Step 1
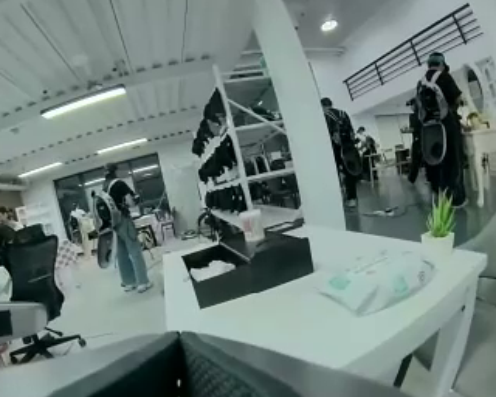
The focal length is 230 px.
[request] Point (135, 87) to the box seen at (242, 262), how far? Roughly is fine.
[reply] 3.6 m
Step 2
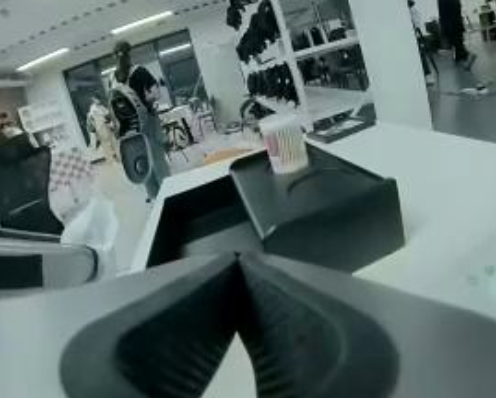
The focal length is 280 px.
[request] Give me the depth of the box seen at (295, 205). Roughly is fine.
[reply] 0.3 m
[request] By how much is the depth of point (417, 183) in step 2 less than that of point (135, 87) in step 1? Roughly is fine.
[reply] 2.7 m
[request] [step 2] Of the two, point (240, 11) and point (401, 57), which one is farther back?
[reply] point (240, 11)
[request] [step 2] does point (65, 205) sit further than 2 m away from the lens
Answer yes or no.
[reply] yes
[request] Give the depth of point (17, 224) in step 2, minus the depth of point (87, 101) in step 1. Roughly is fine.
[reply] -1.0 m
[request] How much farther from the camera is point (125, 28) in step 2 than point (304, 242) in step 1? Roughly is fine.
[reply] 3.1 m
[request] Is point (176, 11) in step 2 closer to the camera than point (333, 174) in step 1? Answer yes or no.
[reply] no
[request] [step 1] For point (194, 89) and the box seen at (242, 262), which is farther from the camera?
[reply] point (194, 89)
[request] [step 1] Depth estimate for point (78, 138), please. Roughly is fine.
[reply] 3.7 m
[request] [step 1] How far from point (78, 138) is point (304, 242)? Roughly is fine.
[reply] 4.8 m
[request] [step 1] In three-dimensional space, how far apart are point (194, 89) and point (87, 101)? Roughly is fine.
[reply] 2.0 m
